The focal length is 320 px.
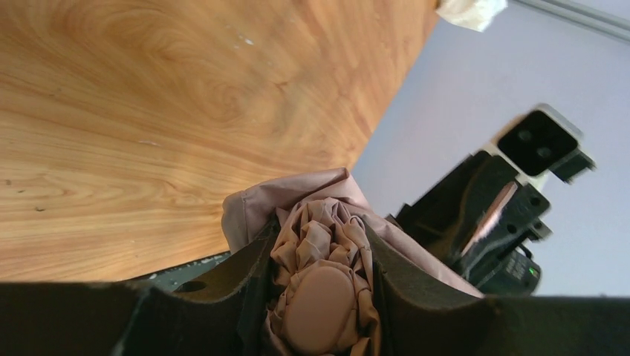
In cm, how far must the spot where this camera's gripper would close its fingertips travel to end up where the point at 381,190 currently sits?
69.0

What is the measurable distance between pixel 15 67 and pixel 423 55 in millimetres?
833

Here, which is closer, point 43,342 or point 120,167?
point 43,342

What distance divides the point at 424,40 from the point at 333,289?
0.81 meters

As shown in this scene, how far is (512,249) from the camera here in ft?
0.77

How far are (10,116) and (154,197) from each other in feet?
0.36

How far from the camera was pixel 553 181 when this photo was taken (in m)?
0.72

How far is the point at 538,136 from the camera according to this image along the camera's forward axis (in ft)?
0.77

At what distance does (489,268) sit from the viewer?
0.758 feet

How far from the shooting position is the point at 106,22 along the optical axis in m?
0.14

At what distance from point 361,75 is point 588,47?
0.61 meters

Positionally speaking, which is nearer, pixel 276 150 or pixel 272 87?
pixel 272 87

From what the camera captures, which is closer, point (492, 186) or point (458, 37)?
point (492, 186)

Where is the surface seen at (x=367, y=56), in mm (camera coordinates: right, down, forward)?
(69, -184, 472)

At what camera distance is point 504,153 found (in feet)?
0.82

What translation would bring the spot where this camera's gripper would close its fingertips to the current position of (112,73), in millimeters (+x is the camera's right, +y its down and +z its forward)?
(-104, -72, 11)

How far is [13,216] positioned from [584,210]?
913 millimetres

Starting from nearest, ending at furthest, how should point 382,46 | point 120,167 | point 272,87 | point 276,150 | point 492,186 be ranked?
1. point 120,167
2. point 492,186
3. point 272,87
4. point 276,150
5. point 382,46

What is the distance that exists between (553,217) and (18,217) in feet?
2.88

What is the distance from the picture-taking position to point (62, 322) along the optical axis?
0.104 ft

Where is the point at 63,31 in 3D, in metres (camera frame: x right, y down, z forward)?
(-0.108, -0.063, 0.133)

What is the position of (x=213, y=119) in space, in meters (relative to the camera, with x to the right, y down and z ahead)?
(-0.083, -0.048, 0.248)

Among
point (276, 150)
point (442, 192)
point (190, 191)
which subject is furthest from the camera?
point (276, 150)

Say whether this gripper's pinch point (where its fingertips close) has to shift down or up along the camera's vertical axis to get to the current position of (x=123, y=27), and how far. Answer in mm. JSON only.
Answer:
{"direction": "up", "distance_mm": 92}

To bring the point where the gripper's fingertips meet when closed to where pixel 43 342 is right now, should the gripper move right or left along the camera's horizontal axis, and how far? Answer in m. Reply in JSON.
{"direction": "left", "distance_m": 0.025}

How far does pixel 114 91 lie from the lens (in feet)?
0.55

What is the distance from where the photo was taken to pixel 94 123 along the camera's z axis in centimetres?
16.6
